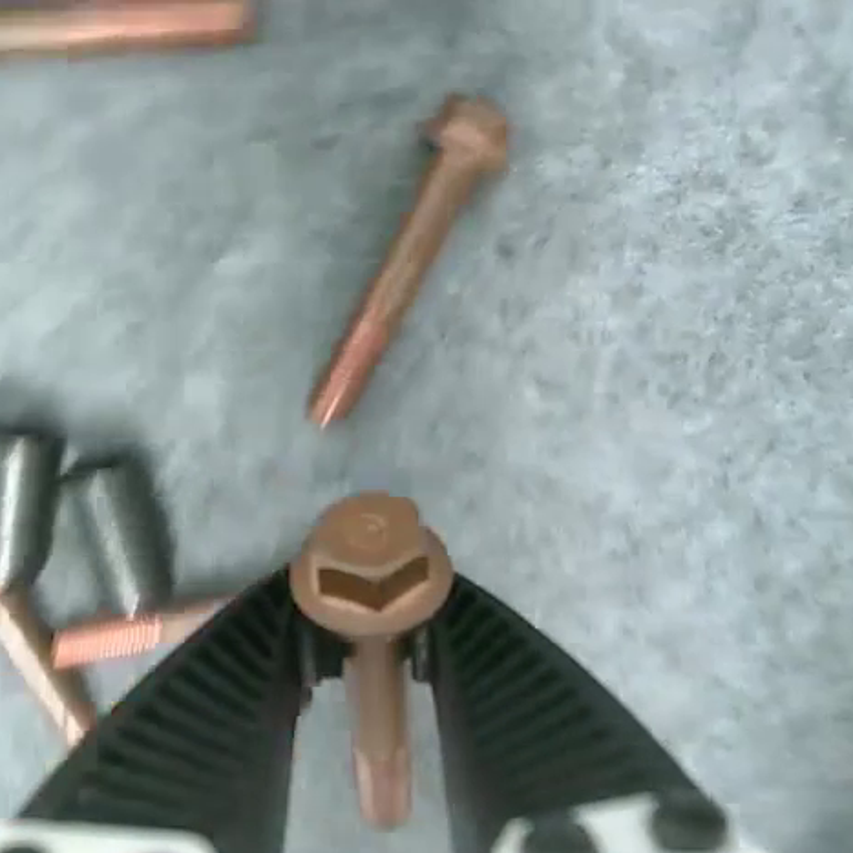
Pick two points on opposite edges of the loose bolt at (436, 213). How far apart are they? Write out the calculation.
Real span: about 6.8 cm
Edges: (358, 399), (485, 99)
Span in the image = sqrt((485 - 358)^2 + (399 - 99)^2) = 326 px
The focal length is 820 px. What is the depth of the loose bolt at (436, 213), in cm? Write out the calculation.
Distance from the camera = focal length * real span / span in the image = 820 * 6.8 / 326 = 17.1 cm
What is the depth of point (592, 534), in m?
0.204
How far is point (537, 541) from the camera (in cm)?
20.5
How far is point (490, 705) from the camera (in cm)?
9.7
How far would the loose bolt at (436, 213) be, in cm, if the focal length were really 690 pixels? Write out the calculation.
Distance from the camera = focal length * real span / span in the image = 690 * 6.8 / 326 = 14.4 cm
